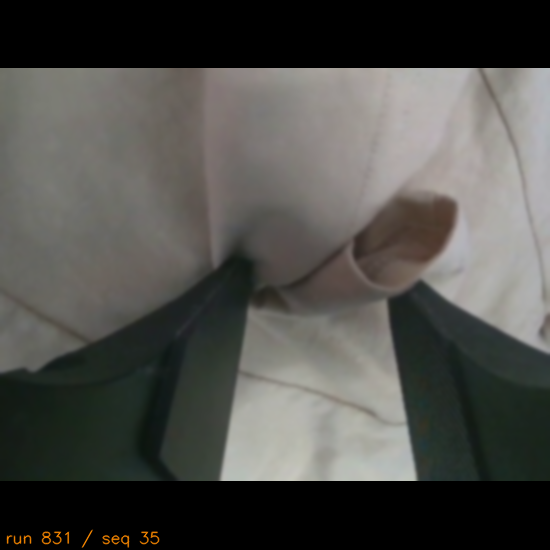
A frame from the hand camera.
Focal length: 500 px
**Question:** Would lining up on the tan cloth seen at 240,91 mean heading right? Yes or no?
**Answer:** no

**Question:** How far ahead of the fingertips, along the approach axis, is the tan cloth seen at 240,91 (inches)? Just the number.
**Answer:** 0.6

